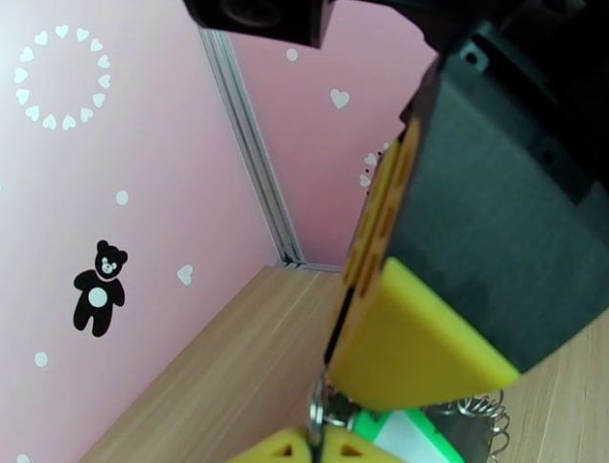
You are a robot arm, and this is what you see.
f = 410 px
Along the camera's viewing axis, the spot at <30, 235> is 48.2 centimetres out.
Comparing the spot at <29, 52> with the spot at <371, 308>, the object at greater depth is the spot at <29, 52>.
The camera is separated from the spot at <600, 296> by 6.4 centimetres.
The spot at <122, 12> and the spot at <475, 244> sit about 73.5 centimetres from each other.
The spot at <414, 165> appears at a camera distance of 6.6 centimetres.
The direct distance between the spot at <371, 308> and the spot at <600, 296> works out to 4.8 centimetres.
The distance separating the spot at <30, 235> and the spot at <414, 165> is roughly 58.8 centimetres.
